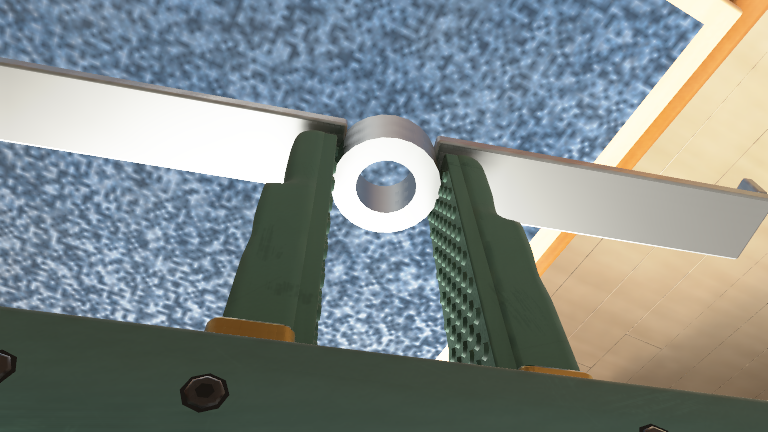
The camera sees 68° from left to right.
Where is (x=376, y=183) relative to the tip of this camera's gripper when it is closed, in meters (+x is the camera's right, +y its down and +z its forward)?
(-0.004, -0.005, 0.121)

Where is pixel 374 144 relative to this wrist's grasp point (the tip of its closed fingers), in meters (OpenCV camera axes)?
(-0.002, -0.007, -0.014)

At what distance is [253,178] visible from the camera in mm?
154

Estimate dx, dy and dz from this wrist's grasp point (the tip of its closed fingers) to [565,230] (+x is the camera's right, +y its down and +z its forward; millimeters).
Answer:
(53, 15, 13)

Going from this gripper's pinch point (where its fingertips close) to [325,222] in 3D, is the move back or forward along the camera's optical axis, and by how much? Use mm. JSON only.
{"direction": "back", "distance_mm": 41}

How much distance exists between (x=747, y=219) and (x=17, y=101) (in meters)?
0.20

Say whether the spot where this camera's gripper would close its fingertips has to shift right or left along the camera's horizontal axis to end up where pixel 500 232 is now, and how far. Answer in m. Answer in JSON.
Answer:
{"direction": "right", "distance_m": 0.024}

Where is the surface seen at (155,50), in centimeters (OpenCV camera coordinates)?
(-9.6, -6.9, 23.7)

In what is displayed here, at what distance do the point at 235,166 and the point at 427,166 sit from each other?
52 millimetres

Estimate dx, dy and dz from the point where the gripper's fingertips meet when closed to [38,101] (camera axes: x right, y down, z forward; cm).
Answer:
(-8.6, -1.8, -1.1)

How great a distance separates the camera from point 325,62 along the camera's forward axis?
0.790ft

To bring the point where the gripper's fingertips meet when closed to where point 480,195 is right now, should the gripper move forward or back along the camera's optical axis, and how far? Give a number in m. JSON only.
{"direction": "back", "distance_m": 0.021}

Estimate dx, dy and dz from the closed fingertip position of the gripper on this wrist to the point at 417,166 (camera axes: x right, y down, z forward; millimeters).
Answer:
(8, -2, -11)

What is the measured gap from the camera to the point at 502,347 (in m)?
0.09

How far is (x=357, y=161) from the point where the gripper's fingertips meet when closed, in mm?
14

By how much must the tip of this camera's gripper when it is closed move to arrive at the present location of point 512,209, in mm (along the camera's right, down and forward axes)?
(36, 9, 9)

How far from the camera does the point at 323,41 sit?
0.24m

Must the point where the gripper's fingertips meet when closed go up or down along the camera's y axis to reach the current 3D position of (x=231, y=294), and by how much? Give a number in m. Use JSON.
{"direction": "down", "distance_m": 0.023}

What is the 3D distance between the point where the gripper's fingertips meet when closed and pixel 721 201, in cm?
9.6

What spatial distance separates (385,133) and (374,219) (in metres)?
0.02
